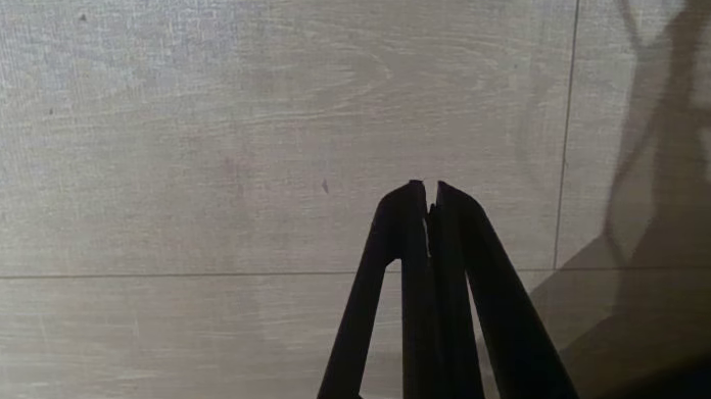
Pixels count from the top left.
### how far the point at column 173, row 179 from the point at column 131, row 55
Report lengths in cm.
The distance is about 8 cm.

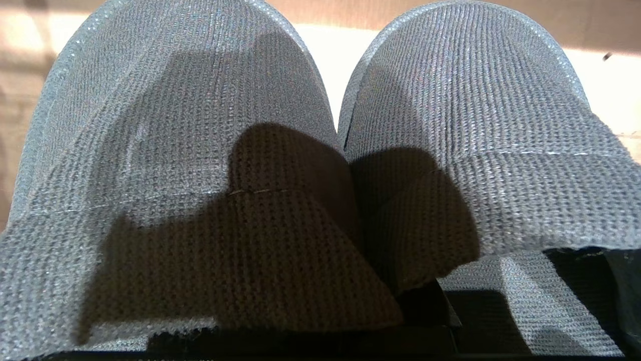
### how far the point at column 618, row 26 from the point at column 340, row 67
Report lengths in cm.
The distance is about 41 cm.

